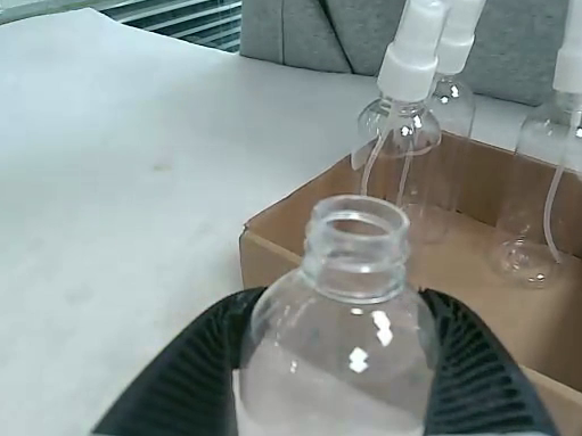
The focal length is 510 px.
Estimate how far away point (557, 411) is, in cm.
19.0
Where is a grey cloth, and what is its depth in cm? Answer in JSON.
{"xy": [321, 8], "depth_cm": 55.1}
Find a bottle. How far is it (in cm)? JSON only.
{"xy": [339, 344], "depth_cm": 10.8}
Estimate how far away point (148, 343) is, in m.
0.278
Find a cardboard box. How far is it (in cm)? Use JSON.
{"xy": [565, 329], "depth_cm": 29.4}
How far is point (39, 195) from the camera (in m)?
0.373
